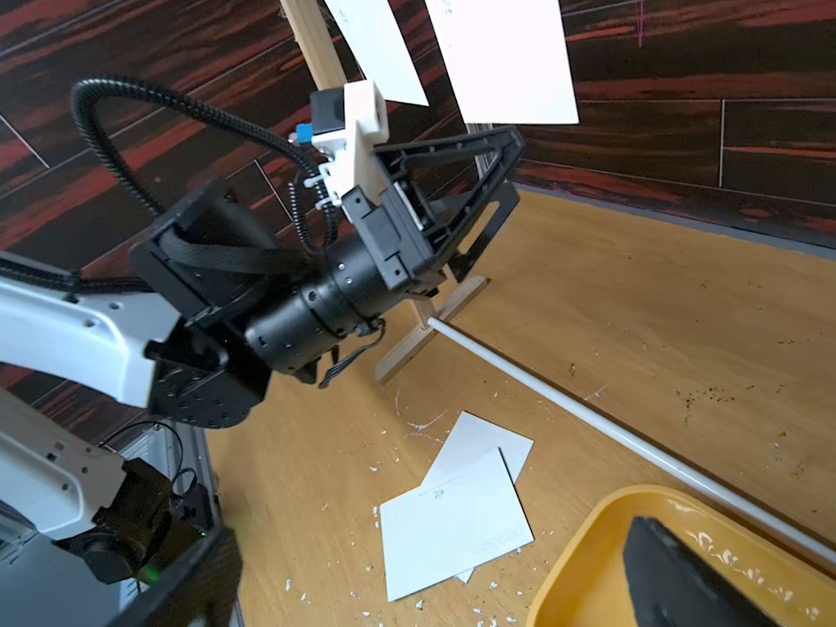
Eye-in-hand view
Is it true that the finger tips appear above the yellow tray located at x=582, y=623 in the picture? Yes
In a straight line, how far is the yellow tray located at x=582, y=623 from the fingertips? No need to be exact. About 29 centimeters
